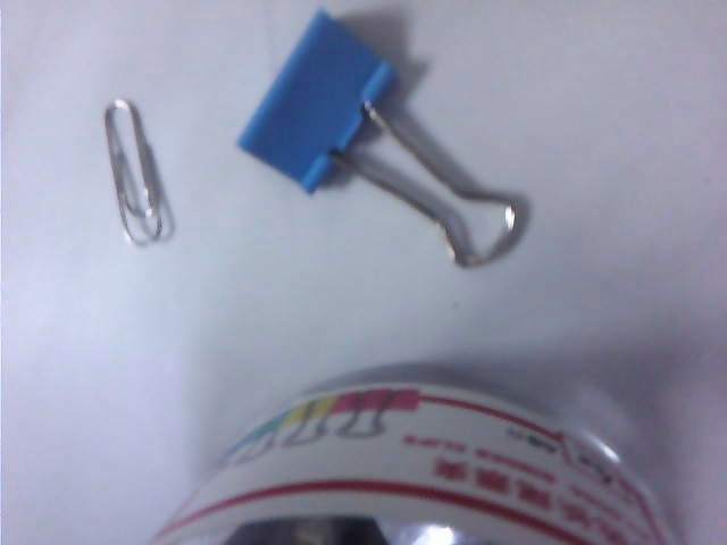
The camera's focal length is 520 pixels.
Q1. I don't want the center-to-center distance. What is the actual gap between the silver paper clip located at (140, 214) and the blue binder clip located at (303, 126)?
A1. 1 inch.

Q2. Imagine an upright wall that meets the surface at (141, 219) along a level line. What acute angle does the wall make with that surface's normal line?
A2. 2°.

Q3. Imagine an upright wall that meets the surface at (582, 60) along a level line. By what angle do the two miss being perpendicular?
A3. 0°.

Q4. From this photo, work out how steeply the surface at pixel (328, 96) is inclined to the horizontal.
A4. 20°.

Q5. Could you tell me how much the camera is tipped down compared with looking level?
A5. 74°.

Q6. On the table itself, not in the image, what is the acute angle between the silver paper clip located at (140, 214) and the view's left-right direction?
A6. 84°.

